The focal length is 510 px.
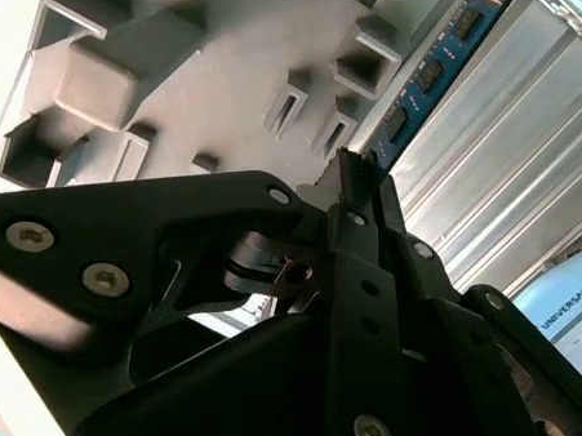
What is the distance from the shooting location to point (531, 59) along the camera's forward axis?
0.32m

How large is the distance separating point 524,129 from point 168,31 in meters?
0.24

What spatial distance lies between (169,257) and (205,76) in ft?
0.86

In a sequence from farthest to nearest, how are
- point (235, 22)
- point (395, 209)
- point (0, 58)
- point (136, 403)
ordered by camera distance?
point (0, 58), point (235, 22), point (395, 209), point (136, 403)

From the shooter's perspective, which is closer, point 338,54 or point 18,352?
point 18,352

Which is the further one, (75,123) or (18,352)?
(75,123)

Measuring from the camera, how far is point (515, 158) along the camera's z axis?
358 millimetres

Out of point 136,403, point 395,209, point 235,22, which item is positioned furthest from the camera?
point 235,22

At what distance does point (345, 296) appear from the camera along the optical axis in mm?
91

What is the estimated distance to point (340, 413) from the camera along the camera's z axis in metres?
0.07

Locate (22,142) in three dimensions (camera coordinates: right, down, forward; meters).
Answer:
(-0.177, -0.050, 0.349)

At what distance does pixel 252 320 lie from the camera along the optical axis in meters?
0.45

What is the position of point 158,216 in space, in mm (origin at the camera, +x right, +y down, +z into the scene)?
(-24, 0, 94)

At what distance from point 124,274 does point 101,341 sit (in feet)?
0.04

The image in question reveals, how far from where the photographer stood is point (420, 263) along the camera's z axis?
4.84 inches

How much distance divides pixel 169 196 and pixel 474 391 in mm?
65

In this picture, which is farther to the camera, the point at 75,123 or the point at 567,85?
the point at 75,123

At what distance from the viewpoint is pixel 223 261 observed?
0.11m

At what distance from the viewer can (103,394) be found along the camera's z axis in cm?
7.3

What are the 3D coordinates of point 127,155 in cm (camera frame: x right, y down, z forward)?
(-11.2, -4.3, 35.9)

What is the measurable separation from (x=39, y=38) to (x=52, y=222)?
0.26 m

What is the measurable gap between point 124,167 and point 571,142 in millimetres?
315

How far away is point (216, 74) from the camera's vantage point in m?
0.34
